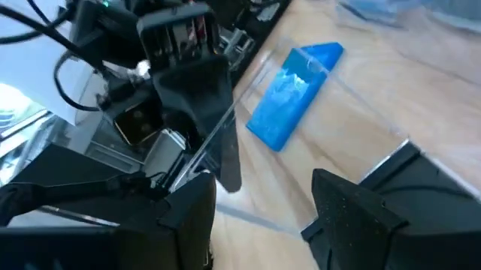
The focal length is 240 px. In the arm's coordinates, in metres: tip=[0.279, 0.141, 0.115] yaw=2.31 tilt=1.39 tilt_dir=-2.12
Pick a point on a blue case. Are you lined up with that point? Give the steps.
Blue case: pixel (293, 89)
Spot straight below the gripper: (426, 250)
Offset right in the image ≈ -0.046 m
Offset up in the image ≈ 0.260 m
Image right, in the arm's axes = (cos(yaw), sin(yaw)) = (cos(2.31), sin(2.31)) = (-0.674, 0.739)
Image up, in the arm's axes = (-sin(yaw), cos(yaw)) = (-0.739, -0.674)
Move = offset right · image right + offset up · image up = -0.046 · (-0.674, 0.739) + 0.260 · (-0.739, -0.674) = (-0.161, -0.209) m
Target = tip + move = (0.279, 0.141) + (-0.161, -0.209) = (0.118, -0.068) m
Length of the move = √((-0.161)² + (-0.209)²) = 0.264 m
Lined up (within 0.02 m)? 0.264 ≥ 0.02, so no
